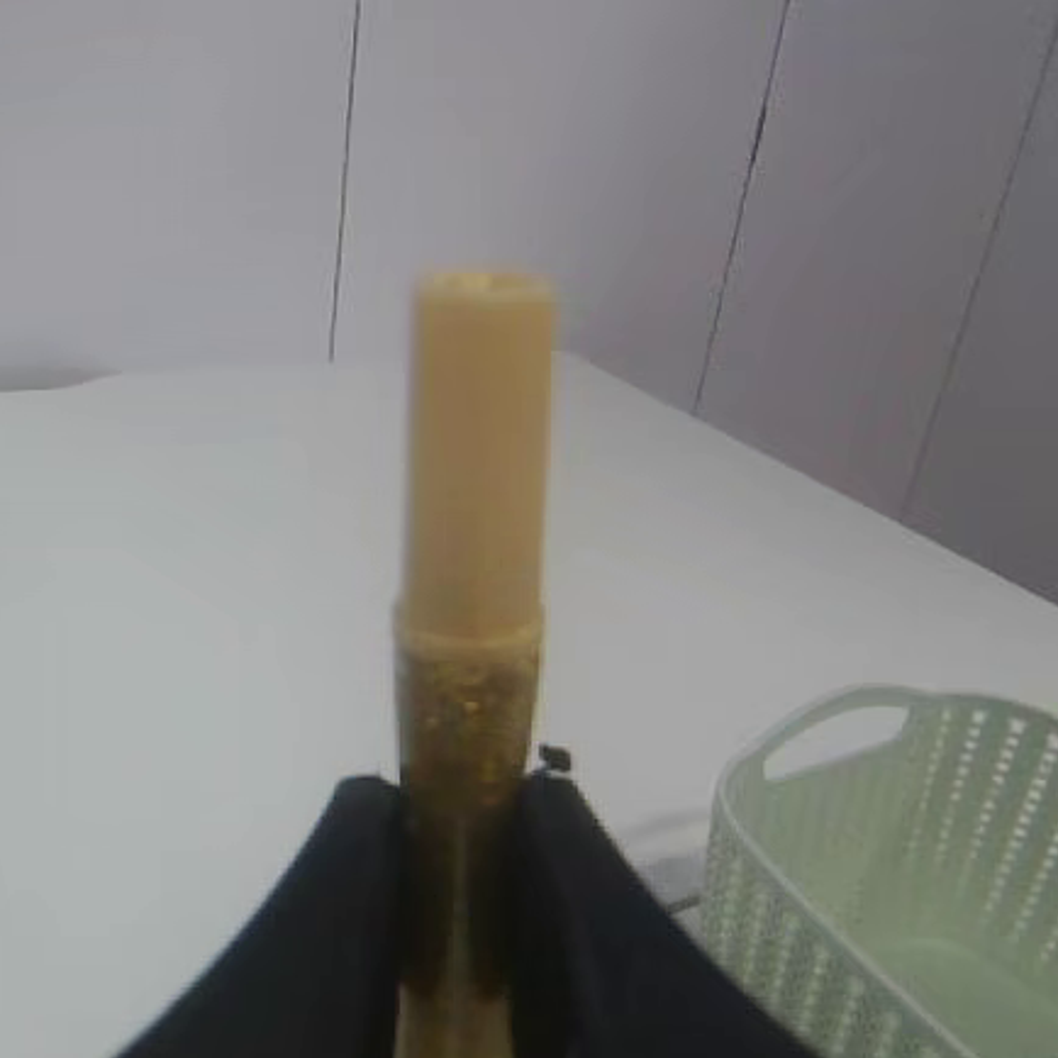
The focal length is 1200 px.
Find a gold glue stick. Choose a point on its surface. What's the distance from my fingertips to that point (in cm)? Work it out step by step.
Where the fingertips would meet: at (457, 860), depth ≈ 12.0 cm
Gold glue stick: at (476, 610), depth ≈ 10.7 cm
Forward = object depth - fingertip depth = 10.7 - 12.0 = -1.3 cm
Right of the fingertips ≈ 0.1 cm
Down from the fingertips ≈ -2.6 cm
Total distance = √(forward² + right² + down²) = √((-1.3)² + 0.1² + (-2.6)²) = 2.9 cm
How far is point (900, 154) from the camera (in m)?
1.160
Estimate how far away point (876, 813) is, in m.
0.409
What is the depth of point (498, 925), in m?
0.115
